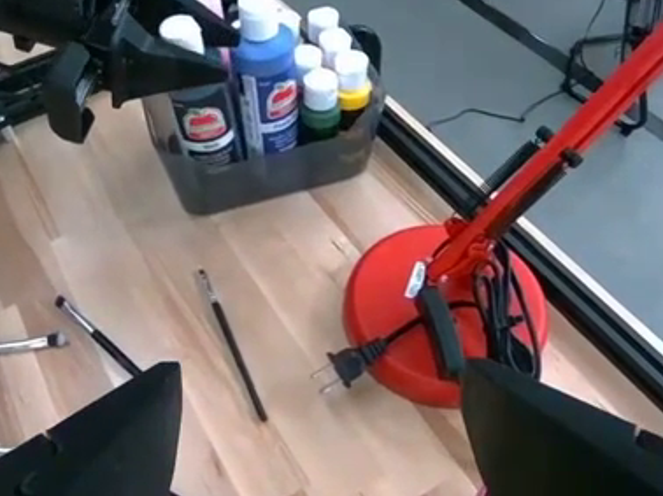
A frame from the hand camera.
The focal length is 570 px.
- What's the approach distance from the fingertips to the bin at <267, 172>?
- I'd say 39.3 centimetres.
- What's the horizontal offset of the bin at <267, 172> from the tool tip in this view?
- 2.0 centimetres left, more or less.
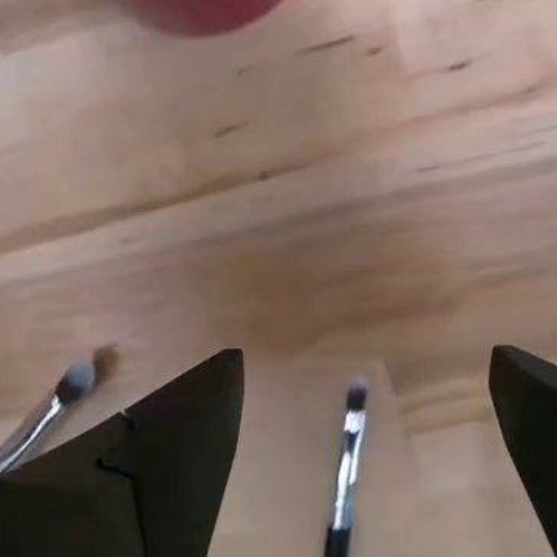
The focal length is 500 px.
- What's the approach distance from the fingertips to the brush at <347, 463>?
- I'd say 1.0 centimetres.
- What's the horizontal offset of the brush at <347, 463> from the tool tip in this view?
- 0.6 centimetres left, more or less.
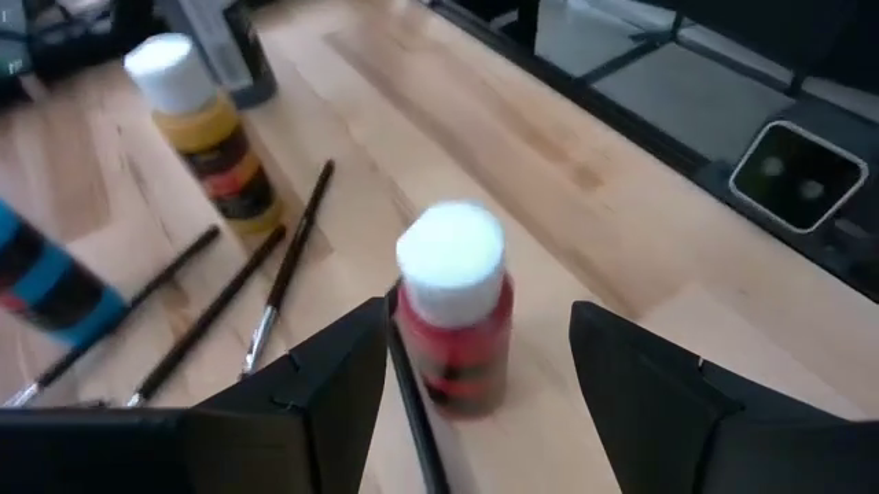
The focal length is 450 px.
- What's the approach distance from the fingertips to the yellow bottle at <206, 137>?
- I'd say 11.2 centimetres.
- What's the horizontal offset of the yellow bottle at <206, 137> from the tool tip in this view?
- 11.9 centimetres left, more or less.
